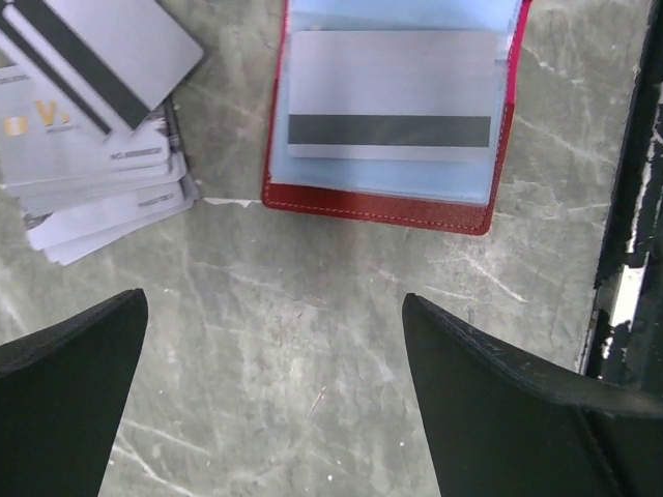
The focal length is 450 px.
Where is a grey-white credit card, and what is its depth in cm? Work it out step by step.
Location: (395, 90)
Edge pixels: (290, 93), (495, 96)
Apparent size = √((495 - 290)² + (96 - 93)²) = 205 px
Physical size ≈ 8.7 cm
Distance = focal length · physical size / apparent size = 450 · 8.7 / 205 = 19.1 cm
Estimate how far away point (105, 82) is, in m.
0.203
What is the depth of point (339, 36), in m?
0.192
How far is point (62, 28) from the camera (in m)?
0.204
